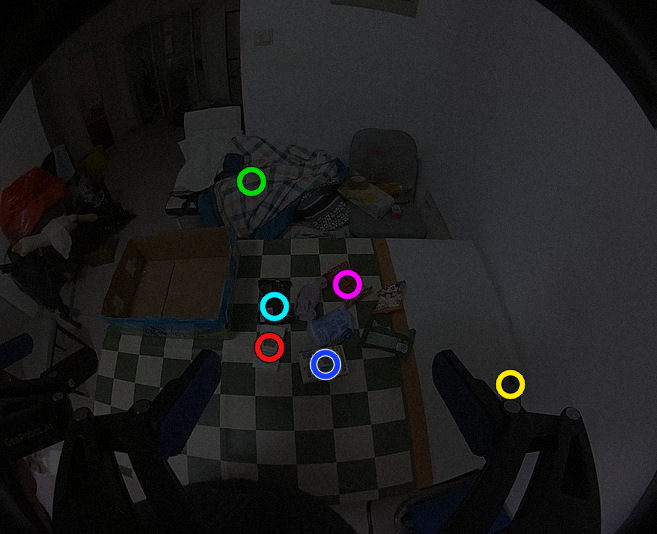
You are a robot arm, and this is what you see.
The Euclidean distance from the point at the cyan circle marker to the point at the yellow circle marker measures 0.686 m.
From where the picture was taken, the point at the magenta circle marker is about 0.639 m away.
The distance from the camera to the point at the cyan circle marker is 0.609 m.
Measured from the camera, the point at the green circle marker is 1.151 m away.
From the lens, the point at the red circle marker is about 0.547 m away.
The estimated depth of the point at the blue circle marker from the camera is 0.506 m.
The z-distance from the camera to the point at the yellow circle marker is 0.523 m.
